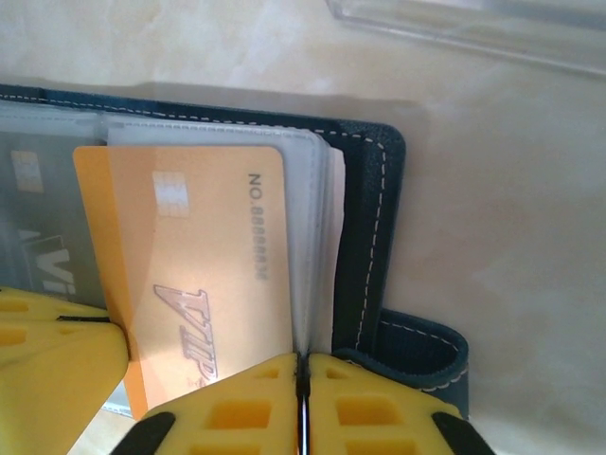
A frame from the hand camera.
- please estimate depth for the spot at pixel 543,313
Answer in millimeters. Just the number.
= 73
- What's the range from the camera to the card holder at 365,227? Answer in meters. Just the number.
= 0.080
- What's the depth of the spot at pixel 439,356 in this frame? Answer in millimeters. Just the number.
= 81
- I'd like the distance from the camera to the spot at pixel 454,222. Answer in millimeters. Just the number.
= 75
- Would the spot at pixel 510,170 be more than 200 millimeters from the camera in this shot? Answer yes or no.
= no
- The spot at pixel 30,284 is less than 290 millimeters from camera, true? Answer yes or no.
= yes
